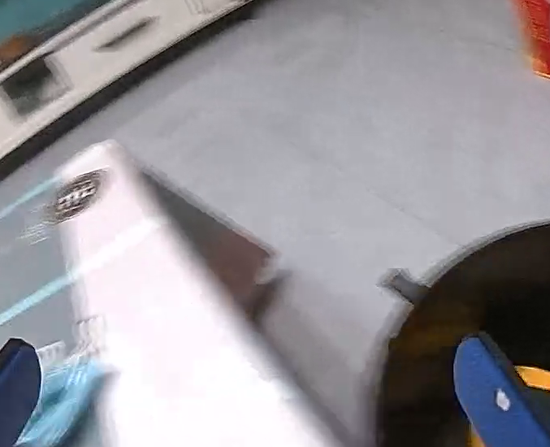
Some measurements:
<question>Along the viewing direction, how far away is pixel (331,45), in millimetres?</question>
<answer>1574 millimetres.</answer>
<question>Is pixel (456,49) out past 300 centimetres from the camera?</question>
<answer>no</answer>
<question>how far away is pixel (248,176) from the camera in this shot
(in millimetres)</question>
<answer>The depth is 1205 millimetres.</answer>
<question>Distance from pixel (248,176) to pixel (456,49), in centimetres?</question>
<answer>My estimate is 68.9 centimetres.</answer>
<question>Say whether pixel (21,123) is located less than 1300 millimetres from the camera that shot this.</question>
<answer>no</answer>
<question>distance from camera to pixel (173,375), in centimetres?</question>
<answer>Depth: 30.2 centimetres.</answer>
